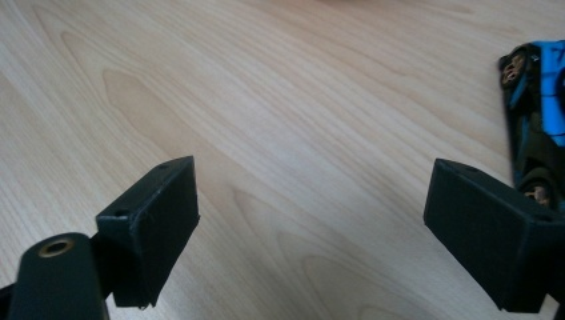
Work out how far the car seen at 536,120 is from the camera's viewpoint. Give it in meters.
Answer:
0.141 meters
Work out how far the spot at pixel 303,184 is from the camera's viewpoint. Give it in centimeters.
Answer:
14.6 centimeters
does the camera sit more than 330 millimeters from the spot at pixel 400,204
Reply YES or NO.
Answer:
NO
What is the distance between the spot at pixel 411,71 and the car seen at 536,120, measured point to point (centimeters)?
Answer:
7.3 centimeters
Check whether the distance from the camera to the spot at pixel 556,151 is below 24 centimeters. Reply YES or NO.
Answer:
YES
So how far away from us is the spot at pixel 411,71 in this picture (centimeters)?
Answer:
18.7 centimeters
